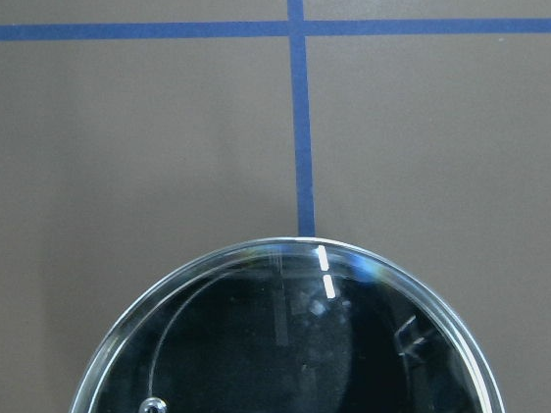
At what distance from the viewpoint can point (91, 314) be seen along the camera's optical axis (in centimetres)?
26.3

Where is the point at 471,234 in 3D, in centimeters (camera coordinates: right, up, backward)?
(12.1, -1.8, -28.2)

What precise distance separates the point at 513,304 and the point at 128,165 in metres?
0.249

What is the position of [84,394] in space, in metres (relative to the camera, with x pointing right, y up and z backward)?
(-0.084, -0.083, -0.199)

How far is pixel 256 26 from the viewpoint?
0.928 ft

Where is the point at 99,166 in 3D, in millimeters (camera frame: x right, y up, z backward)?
(-105, 24, -270)

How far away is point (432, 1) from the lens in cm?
29.2

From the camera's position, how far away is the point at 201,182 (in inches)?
10.76

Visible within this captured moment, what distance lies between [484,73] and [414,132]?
61mm

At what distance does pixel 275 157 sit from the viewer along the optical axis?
0.911ft

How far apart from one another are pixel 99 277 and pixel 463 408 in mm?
206

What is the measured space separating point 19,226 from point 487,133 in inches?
11.43

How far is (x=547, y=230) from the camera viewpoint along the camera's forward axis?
0.938 ft

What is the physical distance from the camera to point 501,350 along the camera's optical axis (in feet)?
0.914

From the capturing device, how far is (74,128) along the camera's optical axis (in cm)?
27.1

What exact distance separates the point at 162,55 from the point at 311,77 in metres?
0.092

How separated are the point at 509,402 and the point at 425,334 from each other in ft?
0.314

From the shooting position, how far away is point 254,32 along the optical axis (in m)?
0.282
